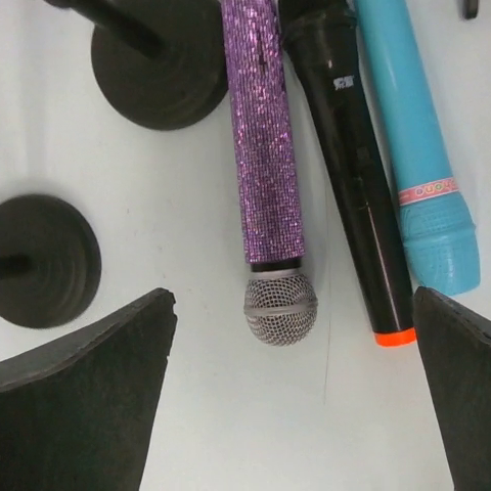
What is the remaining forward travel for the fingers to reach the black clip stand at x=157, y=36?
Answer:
Approx. 222 millimetres.
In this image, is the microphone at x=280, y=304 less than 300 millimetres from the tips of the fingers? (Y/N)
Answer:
Y.
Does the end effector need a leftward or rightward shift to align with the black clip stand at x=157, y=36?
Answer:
Hmm, left.
